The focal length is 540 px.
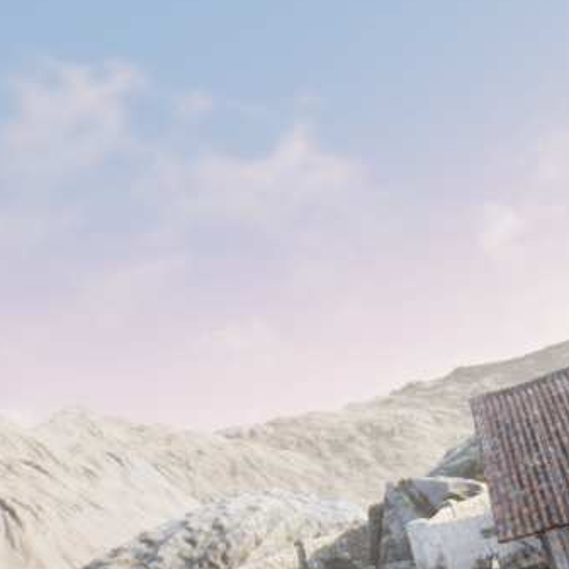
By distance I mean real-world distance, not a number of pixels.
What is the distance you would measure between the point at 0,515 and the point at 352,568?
42661 millimetres

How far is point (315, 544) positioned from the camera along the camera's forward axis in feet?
95.3

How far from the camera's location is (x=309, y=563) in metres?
28.2

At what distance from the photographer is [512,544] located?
1601cm

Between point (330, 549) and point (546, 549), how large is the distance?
1938cm

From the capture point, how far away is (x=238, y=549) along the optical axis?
3272 centimetres

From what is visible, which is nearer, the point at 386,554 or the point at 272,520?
the point at 386,554

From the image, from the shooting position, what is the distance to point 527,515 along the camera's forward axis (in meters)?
10.7

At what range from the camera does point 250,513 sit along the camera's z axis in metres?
36.7

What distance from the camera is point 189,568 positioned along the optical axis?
3216 cm

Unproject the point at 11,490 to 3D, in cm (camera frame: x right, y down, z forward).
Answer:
(-2810, 2190, 6543)

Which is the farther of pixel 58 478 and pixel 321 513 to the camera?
pixel 58 478

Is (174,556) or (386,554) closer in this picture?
(386,554)

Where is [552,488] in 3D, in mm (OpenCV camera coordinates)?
(5737, 4316, 10839)

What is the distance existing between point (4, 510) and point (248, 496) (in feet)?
106

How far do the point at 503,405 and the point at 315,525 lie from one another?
1033 inches

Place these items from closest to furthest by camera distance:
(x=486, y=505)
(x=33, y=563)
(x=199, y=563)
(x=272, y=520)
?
(x=486, y=505), (x=199, y=563), (x=272, y=520), (x=33, y=563)

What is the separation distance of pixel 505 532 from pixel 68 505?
66.3 metres

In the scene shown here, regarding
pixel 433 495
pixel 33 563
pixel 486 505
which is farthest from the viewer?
pixel 33 563

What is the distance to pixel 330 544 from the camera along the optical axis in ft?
97.1

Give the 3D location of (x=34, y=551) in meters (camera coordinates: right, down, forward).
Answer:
(-21.92, 24.42, 55.98)

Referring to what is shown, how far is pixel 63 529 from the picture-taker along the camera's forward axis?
6150cm

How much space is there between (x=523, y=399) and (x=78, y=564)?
2122 inches
